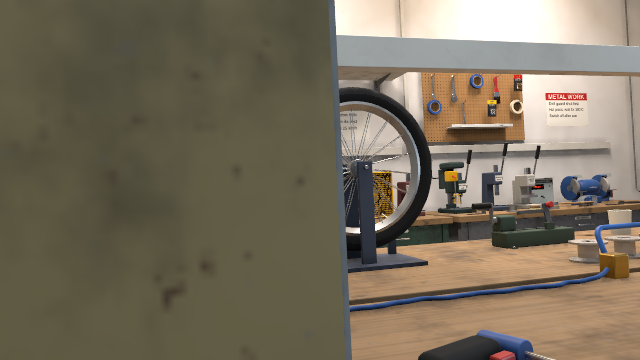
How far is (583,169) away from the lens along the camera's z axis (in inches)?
166.88

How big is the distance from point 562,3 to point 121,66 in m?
4.739

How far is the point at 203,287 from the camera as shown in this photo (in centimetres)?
27.3

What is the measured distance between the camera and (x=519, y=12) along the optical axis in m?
4.111

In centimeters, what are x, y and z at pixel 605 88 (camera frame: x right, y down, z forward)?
(247.6, -79.3, 432.7)

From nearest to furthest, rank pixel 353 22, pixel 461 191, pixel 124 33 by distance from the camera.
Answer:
1. pixel 124 33
2. pixel 461 191
3. pixel 353 22

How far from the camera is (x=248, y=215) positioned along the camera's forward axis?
28.1 cm

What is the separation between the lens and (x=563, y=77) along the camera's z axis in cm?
421.1

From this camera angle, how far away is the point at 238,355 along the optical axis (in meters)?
0.277

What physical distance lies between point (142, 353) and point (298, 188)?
0.122 meters

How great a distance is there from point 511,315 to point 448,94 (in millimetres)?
3292

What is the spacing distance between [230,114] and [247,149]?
2.2cm

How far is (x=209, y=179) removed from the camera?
0.276 metres

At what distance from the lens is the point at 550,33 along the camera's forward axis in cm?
418.8

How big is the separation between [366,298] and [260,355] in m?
0.710

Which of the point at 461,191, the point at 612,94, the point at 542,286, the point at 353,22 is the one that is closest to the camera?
the point at 542,286

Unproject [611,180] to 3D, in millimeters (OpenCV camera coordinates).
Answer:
(2521, 4, 4315)

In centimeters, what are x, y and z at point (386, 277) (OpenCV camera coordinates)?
(15.6, 22.8, 116.9)

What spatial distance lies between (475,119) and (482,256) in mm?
2726

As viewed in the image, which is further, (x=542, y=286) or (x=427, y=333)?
(x=542, y=286)

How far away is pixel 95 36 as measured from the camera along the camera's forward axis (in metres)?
0.262

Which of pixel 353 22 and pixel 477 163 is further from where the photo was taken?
pixel 477 163

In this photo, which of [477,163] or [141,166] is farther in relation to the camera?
[477,163]
